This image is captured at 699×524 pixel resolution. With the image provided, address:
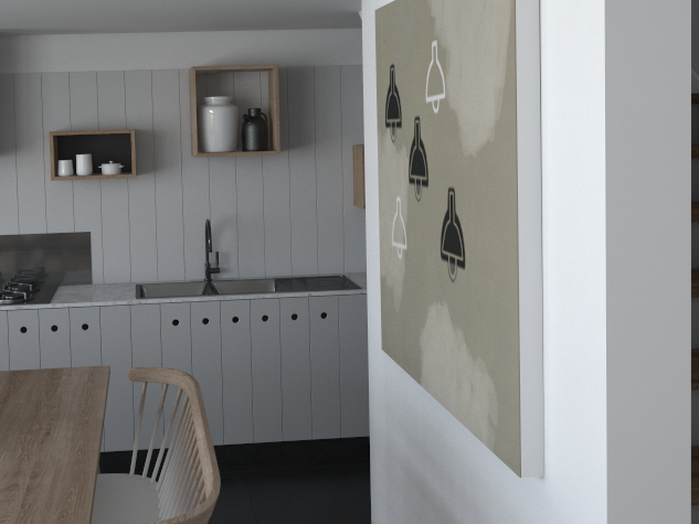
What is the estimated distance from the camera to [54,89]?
17.0 feet

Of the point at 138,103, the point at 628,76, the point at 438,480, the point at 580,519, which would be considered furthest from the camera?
the point at 138,103

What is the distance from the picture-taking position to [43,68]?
5.17m

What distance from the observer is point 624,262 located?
2.00 m

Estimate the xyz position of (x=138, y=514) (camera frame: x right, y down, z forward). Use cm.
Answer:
(-64, 76, 297)

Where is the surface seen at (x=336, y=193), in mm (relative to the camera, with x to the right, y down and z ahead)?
(-78, -392, 5603)

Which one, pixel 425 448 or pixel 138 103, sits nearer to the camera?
pixel 425 448

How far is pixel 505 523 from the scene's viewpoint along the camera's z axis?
104 inches

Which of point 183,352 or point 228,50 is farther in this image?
point 228,50

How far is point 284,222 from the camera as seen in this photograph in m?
5.56

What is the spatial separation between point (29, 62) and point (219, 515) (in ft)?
8.57

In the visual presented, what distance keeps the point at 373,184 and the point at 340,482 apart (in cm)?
175

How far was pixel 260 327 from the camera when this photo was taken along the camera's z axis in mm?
5034

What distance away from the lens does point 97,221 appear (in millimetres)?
5337

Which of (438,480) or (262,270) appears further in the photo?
(262,270)

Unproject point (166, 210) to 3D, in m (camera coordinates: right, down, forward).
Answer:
(-1.03, -0.29, 5.41)

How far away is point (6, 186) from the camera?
5207mm

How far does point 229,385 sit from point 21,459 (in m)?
2.48

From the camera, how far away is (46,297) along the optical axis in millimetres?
4954

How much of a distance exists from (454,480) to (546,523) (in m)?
0.68

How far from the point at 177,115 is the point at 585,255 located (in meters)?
3.66

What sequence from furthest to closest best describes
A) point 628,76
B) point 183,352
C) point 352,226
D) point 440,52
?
point 352,226 → point 183,352 → point 440,52 → point 628,76

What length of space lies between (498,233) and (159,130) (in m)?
3.34
